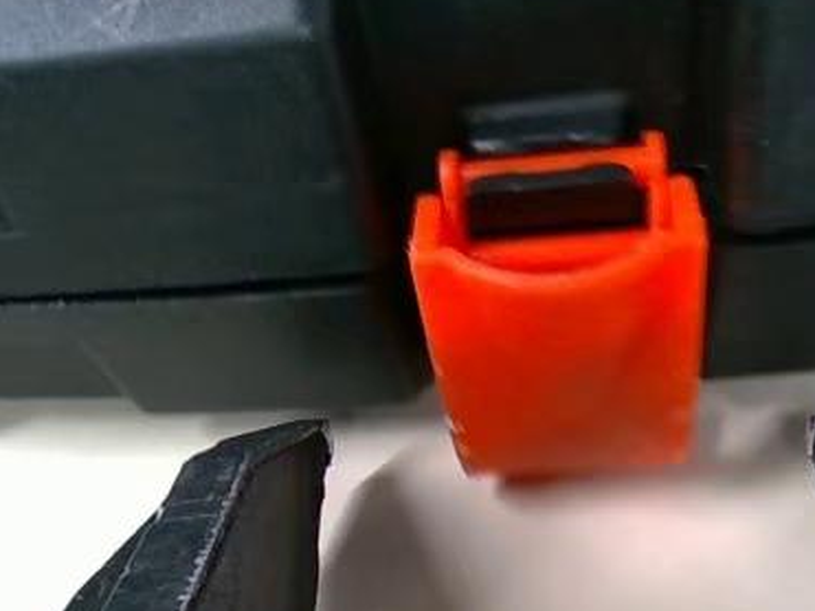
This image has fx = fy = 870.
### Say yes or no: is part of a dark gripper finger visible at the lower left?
Yes, a dark, scuffed gripper finger is visible at the lower left.

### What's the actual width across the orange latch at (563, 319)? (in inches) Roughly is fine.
My estimate is 1 inch.

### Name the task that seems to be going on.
Operating a case's latch

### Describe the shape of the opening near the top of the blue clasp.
The clasp is orange-red; its opening is roughly rectangular.

